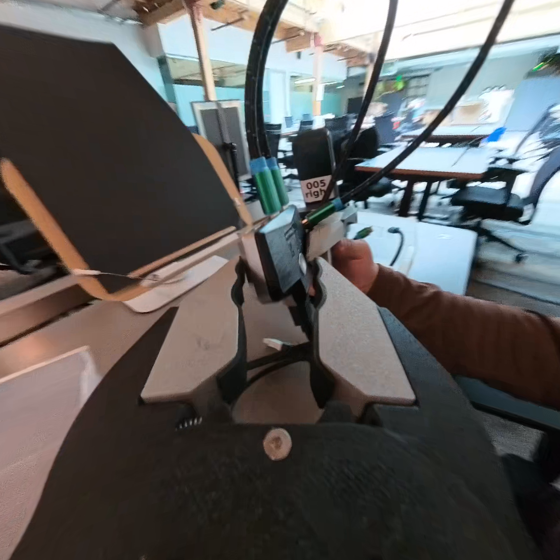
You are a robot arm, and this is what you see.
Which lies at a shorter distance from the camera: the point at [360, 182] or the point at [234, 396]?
the point at [234, 396]
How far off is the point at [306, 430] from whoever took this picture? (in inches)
2.0 inches
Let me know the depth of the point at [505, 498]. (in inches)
1.8 inches
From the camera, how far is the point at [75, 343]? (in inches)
15.0 inches
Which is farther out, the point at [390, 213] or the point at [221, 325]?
the point at [390, 213]
